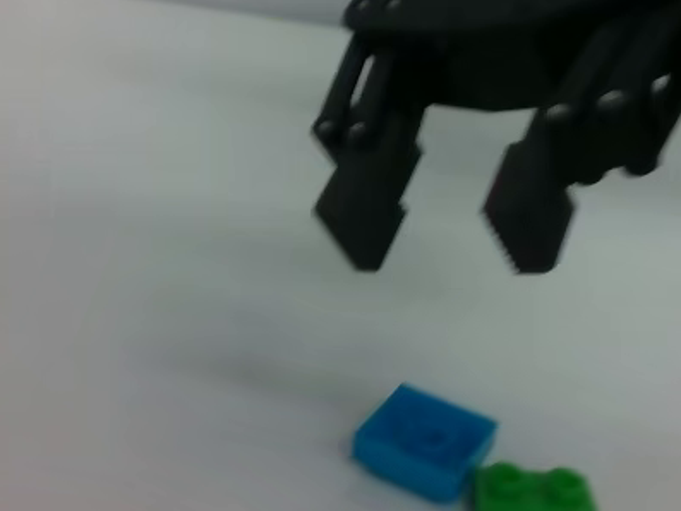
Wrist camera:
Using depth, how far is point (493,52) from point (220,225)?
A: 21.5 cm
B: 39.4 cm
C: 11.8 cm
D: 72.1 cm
A

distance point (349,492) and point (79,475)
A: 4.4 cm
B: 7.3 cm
B

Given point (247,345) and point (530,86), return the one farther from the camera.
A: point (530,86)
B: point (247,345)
B

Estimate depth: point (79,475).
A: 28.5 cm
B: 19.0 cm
A

